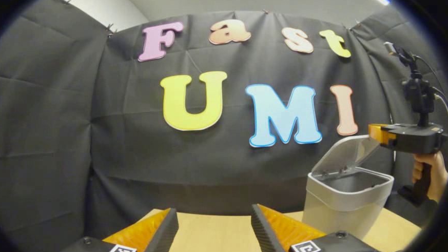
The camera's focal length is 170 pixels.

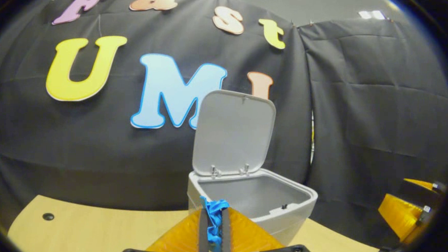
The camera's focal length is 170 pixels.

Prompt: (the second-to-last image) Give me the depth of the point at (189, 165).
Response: Approximately 73.4 cm.

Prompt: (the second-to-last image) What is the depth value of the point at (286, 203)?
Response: That's 68.7 cm.

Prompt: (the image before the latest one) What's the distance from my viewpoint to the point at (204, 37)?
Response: Approximately 79.2 cm.

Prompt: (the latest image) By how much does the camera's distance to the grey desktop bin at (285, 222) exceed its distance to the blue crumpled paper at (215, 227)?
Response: Estimated 10.5 cm.

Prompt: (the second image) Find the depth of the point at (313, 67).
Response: The point at (313, 67) sits about 98.2 cm away.

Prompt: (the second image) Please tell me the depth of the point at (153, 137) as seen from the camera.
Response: 56.8 cm or so.

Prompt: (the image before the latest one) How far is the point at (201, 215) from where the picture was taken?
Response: Around 70.6 cm.

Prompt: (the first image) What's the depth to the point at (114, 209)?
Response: 71.9 cm from the camera.

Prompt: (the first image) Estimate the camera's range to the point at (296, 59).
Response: That's 72.6 cm.

